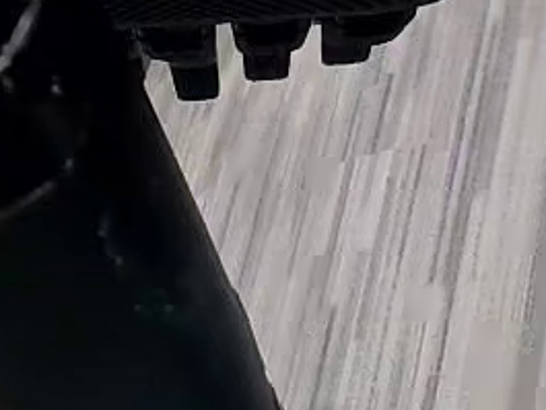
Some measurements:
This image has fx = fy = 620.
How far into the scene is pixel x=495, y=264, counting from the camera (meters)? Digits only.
0.836
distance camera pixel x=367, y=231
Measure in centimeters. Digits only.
103.7
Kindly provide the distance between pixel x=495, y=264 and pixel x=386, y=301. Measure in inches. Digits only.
7.0
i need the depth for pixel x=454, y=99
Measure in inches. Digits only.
39.7
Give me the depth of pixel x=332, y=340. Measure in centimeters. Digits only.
100.7
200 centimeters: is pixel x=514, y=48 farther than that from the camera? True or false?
False.
